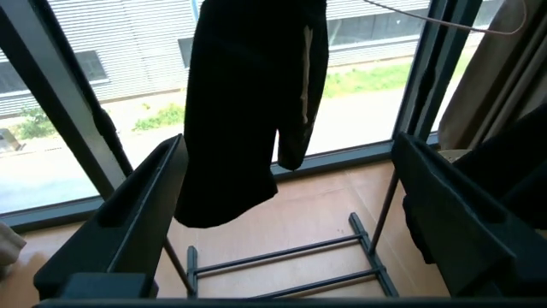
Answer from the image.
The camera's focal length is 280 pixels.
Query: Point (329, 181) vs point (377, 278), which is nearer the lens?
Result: Point (377, 278).
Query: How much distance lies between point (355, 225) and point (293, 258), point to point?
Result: Approx. 321mm.
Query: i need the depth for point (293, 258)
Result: Approx. 1169mm.
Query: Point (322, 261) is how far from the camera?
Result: Approx. 1153mm.
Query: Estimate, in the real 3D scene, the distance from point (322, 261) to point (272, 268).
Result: Approx. 213mm.
